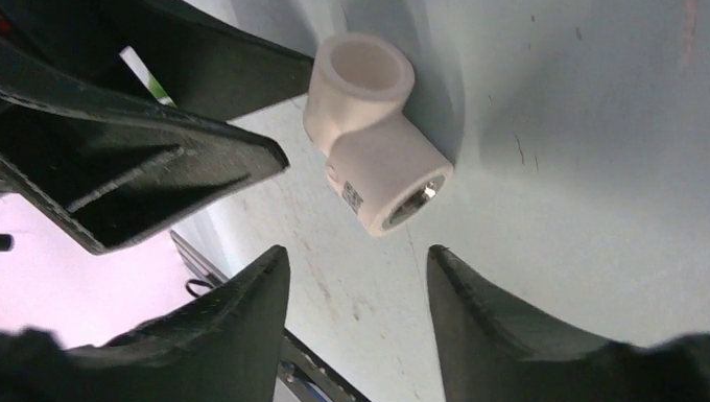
Input: From the camera, how far is the spot at pixel (487, 387)? No need to be exact. Tell me briefly.
Output: It's roughly 71 mm from the lens.
Input: Give me the range from the camera to the spot at pixel (158, 223). No need to be exact. Tell me briefly.
Output: Maybe 171 mm.
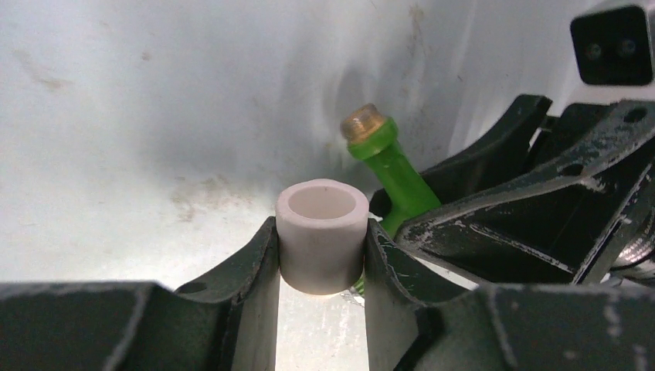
Input: From the camera, how far is the spot at pixel (154, 124)? No need to be exact. Tell me briefly.
Output: It's roughly 126 mm from the lens.
Input: Give me the range from the camera to the spot at pixel (321, 216). No need to be exact. Tell me briefly.
Output: Maybe 128 mm.
